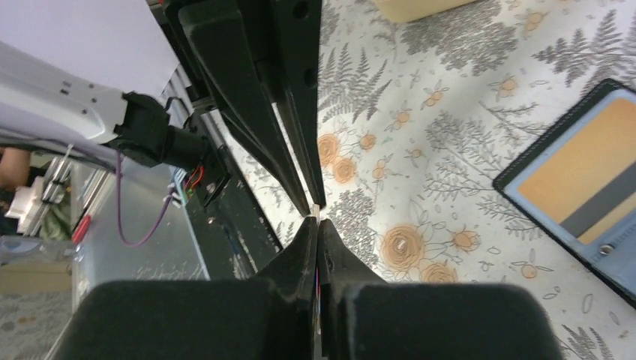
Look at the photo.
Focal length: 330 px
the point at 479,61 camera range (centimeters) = 28.7
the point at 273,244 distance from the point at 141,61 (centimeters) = 55.7
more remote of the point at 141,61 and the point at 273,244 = point at 141,61
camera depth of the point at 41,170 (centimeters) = 116.6
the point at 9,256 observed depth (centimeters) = 69.3
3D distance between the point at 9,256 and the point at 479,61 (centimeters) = 94.8
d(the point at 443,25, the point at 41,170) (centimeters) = 142.2
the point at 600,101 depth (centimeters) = 21.7
